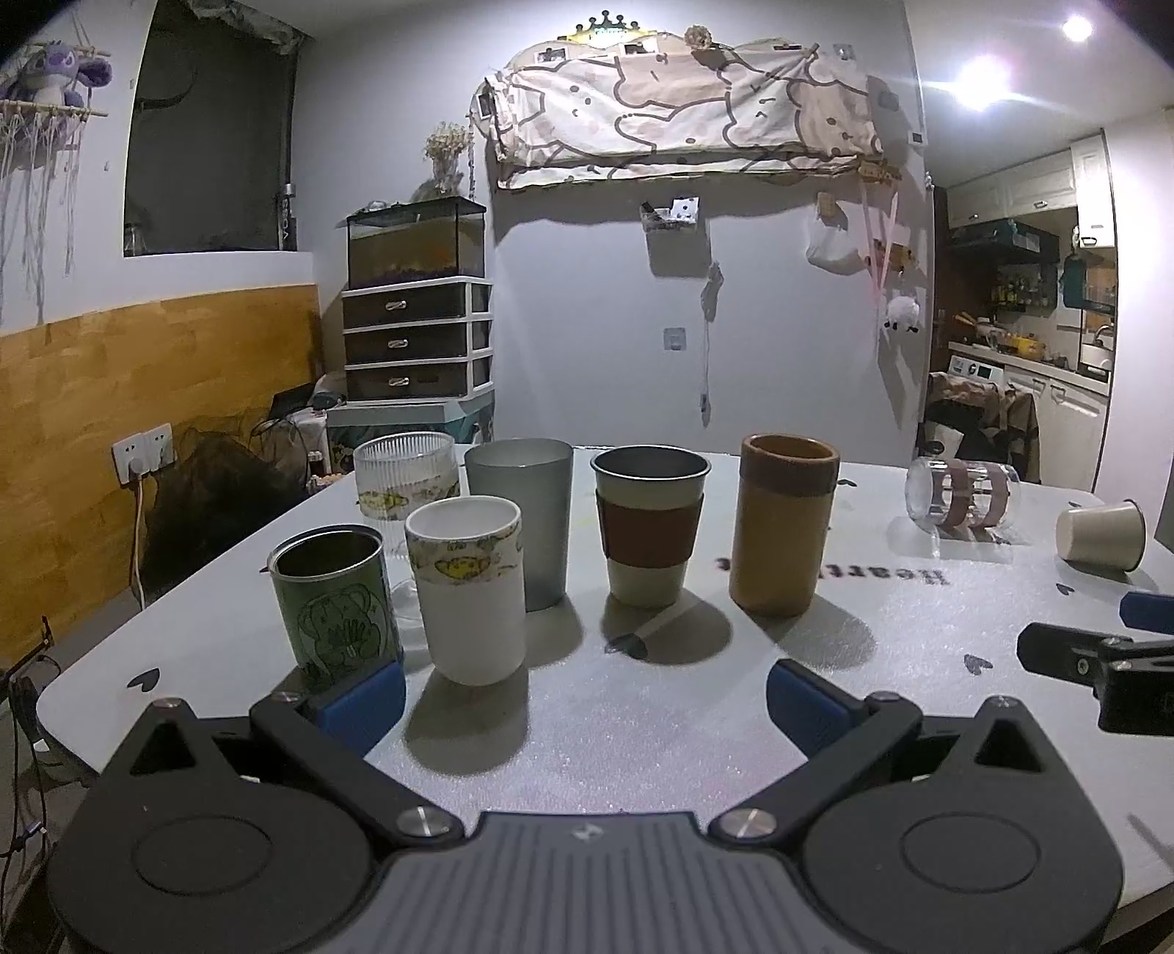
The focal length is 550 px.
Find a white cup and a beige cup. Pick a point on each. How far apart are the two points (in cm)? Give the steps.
White cup: pixel (462, 541), depth ≈ 26.9 cm
Beige cup: pixel (646, 488), depth ≈ 35.5 cm
Difference in the image plane ≈ 10.6 cm
Depth difference = 35.5 − 26.9 = 8.6 cm
Straight-line distance = √(difference in the image plane² + depth difference²) = √(10.6² + 8.6²) = 13.6 cm
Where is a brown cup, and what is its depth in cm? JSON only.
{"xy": [789, 475], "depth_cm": 34.1}
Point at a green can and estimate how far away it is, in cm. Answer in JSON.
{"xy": [356, 610], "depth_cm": 29.2}
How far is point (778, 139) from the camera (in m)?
0.988
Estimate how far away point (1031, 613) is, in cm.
35.9
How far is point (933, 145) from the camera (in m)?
1.817
